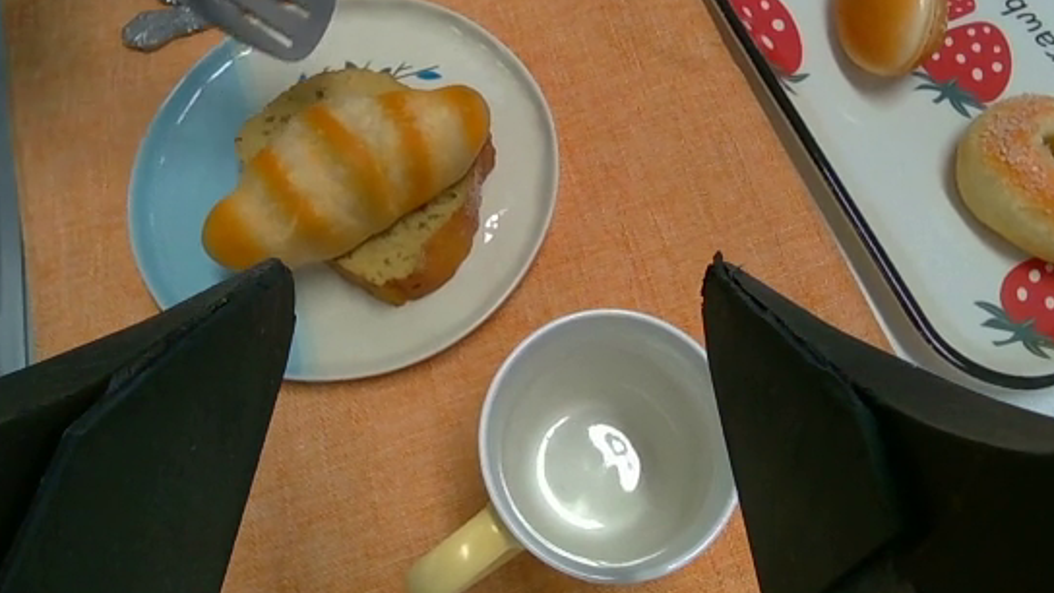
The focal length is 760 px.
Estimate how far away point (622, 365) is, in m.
0.279
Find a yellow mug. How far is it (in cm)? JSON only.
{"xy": [599, 431], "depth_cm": 31.9}
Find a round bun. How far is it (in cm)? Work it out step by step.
Position in the image: (888, 4)
Edges: (834, 0), (946, 0)
Size in the image = 946 - 834 = 112 px
Actual size ~ 5.6 cm
Distance = focal length * actual size / size in the image = 760 * 5.6 / 112 = 38.0 cm
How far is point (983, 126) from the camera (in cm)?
36.4
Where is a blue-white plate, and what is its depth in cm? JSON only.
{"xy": [349, 338], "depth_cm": 34.2}
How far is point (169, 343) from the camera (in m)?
0.098
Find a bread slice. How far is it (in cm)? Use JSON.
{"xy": [415, 256], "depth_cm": 33.2}
